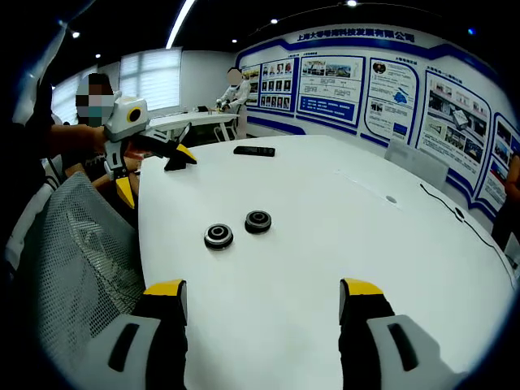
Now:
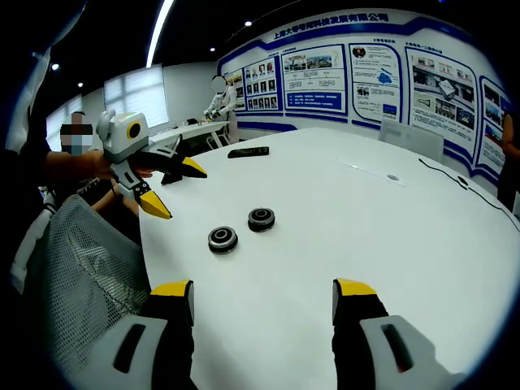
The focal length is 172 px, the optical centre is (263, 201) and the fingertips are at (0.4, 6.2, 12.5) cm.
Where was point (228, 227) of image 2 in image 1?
[225, 225]
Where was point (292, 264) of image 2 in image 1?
[282, 270]
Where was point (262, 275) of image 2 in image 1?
[254, 277]
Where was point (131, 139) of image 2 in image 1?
[130, 122]
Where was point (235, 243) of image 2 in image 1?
[230, 241]
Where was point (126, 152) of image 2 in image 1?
[123, 133]
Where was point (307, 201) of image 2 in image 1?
[305, 210]
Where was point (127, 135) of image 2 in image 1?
[127, 118]
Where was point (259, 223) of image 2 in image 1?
[256, 226]
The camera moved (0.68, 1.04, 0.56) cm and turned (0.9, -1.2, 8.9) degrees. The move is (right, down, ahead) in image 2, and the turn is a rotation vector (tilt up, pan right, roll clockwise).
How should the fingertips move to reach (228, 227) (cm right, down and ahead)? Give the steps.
Match in image 1: (225, 225)
Lens distortion: small
Without the rotation = (225, 225) rotated by (-0.9, 1.2, -8.9) degrees = (233, 233)
Shift in y = 233 - 227 = 6 px, too small to triangulate
Depth ~ 25.0 cm
Right of the camera ~ -5.2 cm
Down from the camera ~ 4.0 cm
Offset = (right, down, depth) - fingertips = (-5.2, 4.0, 25.0) - (0.4, 6.2, 12.5) = (-5.6, -2.2, 12.5) cm
Is that point where the fingertips would close? no
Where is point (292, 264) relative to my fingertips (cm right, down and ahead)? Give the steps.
Match in image 1: (282, 270)
Lens distortion: small
Without the rotation = (282, 270) rotated by (-0.9, 1.2, -8.9) degrees = (297, 269)
Shift in x = 297 - 292 = 5 px, too small to triangulate
Depth ~ 20.9 cm
Right of the camera ~ 3.7 cm
Down from the camera ~ 8.1 cm
Offset = (right, down, depth) - fingertips = (3.7, 8.1, 20.9) - (0.4, 6.2, 12.5) = (3.3, 1.9, 8.4) cm
Is that point where the fingertips would close? no
